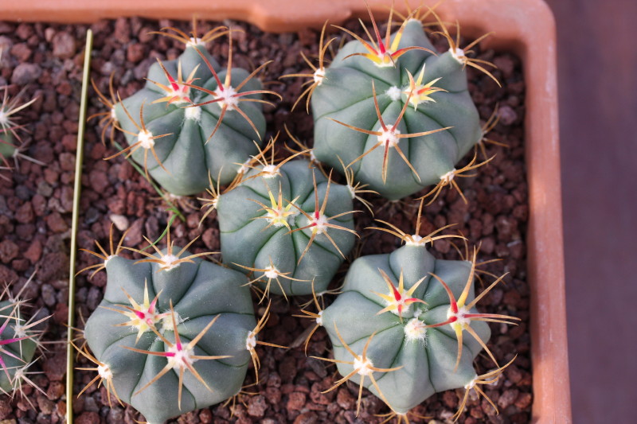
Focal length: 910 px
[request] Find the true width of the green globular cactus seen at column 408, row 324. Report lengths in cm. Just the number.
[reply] 6.0
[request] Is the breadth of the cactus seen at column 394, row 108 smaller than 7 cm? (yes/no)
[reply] yes
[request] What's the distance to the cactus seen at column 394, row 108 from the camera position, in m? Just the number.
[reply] 0.272
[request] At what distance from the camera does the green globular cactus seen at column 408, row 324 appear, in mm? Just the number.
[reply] 257
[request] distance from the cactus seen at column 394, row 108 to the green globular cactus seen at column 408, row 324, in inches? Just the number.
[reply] 2.5
